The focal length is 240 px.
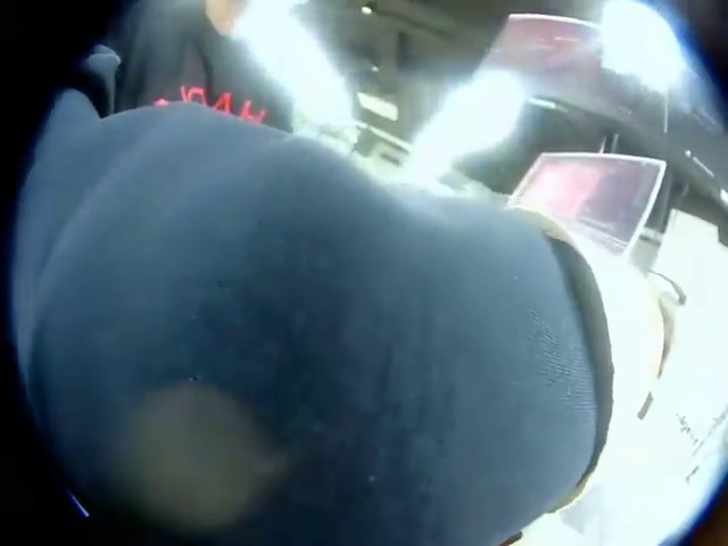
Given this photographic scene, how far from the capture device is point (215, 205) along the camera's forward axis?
54 mm

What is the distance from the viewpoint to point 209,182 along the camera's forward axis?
0.177 ft

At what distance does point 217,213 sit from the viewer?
5.4 cm

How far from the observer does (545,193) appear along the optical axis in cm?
36.0

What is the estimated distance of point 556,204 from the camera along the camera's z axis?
1.044 ft
